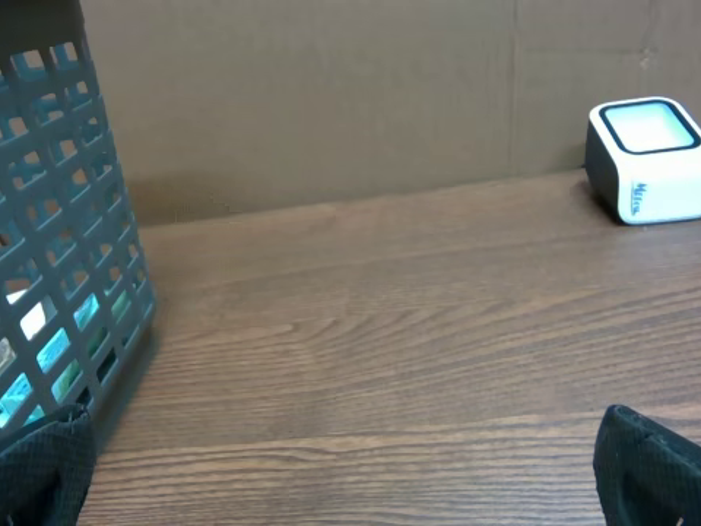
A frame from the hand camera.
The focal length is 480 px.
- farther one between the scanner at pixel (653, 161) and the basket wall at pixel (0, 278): the scanner
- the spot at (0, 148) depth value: 0.239m
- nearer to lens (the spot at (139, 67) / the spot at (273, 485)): the spot at (273, 485)
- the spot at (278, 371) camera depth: 0.369m
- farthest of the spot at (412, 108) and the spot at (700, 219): the spot at (412, 108)
